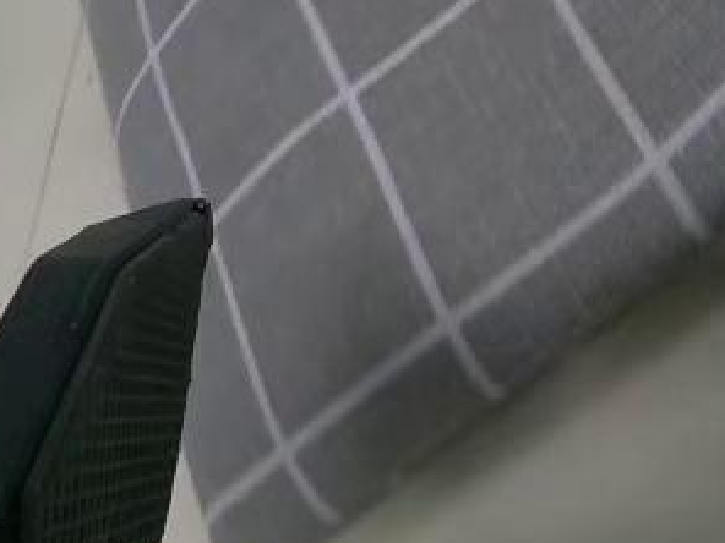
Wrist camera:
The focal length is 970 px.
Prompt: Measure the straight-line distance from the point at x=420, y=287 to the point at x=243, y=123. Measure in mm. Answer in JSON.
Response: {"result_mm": 47}

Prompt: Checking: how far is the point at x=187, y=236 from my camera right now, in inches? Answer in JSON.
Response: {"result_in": 3.8}

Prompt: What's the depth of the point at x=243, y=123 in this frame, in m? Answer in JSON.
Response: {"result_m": 0.149}

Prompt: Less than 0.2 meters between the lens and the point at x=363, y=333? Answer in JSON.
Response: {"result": true}

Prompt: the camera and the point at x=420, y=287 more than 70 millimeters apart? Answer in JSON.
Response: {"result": true}

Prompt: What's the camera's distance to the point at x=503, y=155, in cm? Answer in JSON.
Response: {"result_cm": 11.3}

